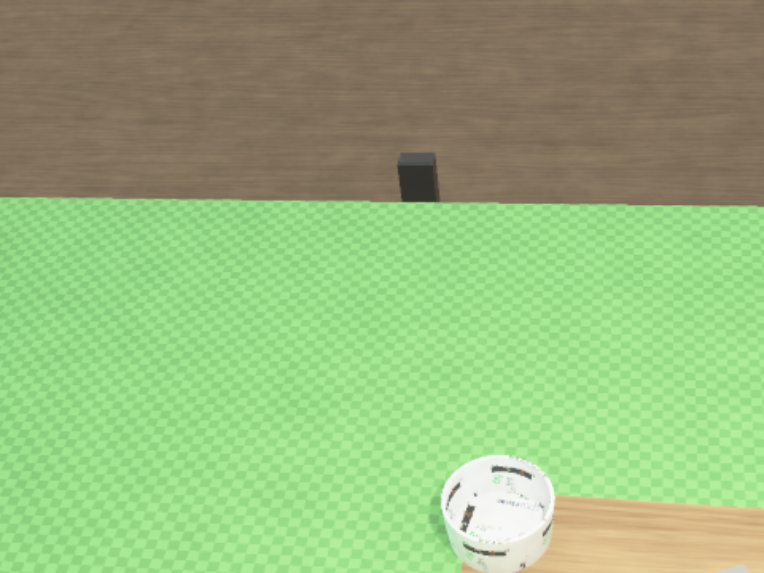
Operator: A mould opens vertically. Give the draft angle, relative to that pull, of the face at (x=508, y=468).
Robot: 3°
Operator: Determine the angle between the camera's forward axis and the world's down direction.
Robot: 49°
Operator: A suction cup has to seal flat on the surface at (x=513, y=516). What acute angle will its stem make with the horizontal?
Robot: 90°
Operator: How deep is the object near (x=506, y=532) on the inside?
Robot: 4 cm
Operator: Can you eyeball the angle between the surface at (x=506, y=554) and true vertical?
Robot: 4°
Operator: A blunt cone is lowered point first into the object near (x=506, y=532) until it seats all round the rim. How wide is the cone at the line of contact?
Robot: 9 cm
